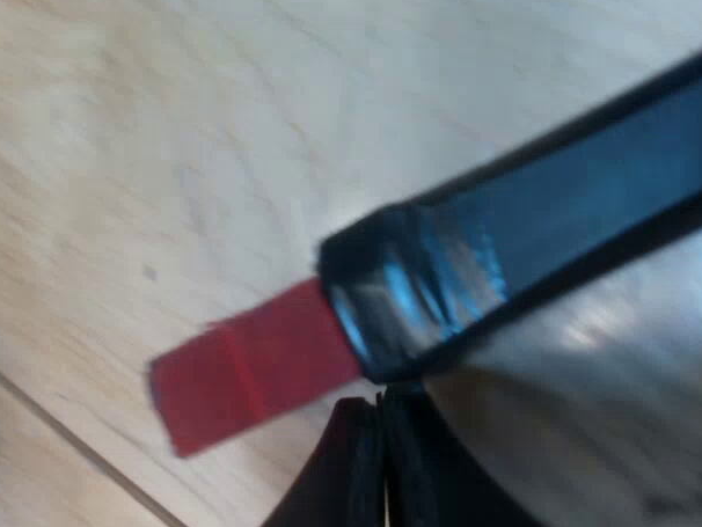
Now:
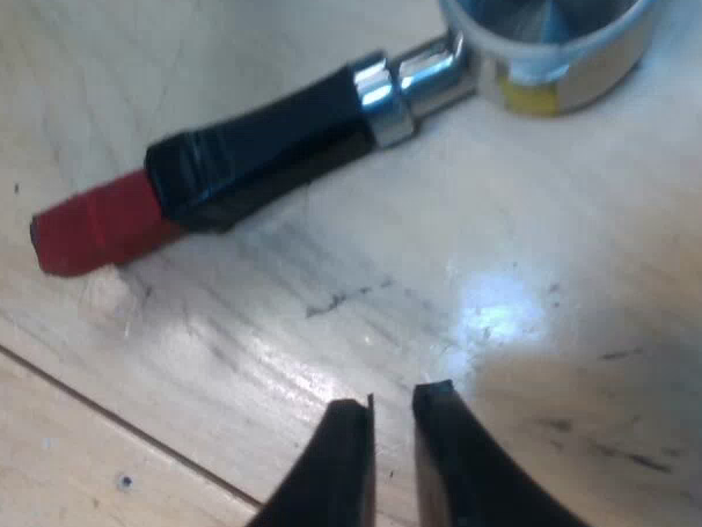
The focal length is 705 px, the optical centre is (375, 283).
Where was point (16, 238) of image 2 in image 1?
[159, 346]
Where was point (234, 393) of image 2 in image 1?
out of view
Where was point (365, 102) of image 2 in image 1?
out of view
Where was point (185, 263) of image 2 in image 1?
hidden
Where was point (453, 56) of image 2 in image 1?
out of view
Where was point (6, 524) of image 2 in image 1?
out of view
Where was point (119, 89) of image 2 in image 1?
[279, 105]
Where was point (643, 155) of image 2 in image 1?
out of view
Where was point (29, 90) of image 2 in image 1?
[153, 119]
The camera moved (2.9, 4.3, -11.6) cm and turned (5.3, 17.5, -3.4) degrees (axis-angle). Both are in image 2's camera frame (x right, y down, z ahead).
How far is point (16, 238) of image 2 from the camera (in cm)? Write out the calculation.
Same point in image 1: (159, 346)
Lens distortion: small
Corrected for the turn = (159, 346) rotated by (-5.3, -17.5, 3.4) degrees = (-122, 406)
Parallax in y = 406 − 238 = 168 px
Pixels from centre = 406 − 283 = 123 px
Depth = (focal length × move down − pixels from centre × move ahead) / parallax = (705 × 4.3 − 123 × (-11.6)) / 168 = (3031.5 − (-1426.8)) / 168 = 4458.3 / 168 = 26.5 cm
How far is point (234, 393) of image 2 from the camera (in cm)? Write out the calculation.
Same point in image 1: out of view, so can't triangulate
Depth ≈ 24.1 cm
